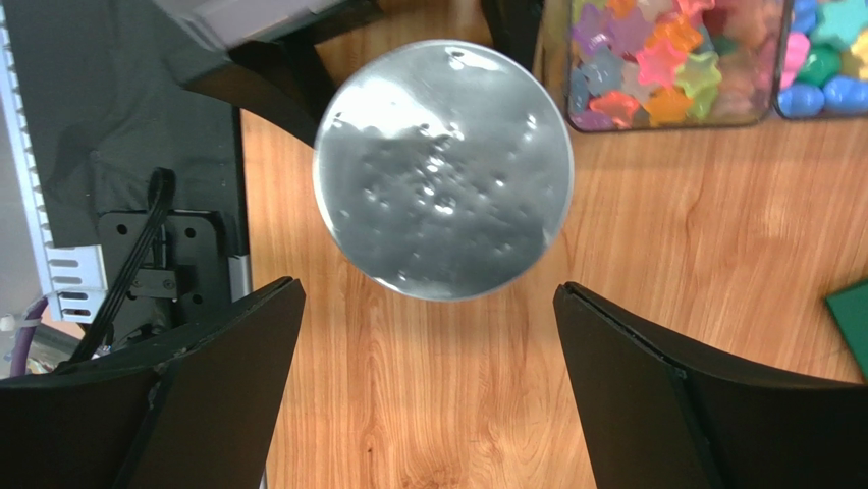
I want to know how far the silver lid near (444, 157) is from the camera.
I'd estimate 14.1 centimetres.

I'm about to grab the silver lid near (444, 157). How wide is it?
Something like 8.3 centimetres.

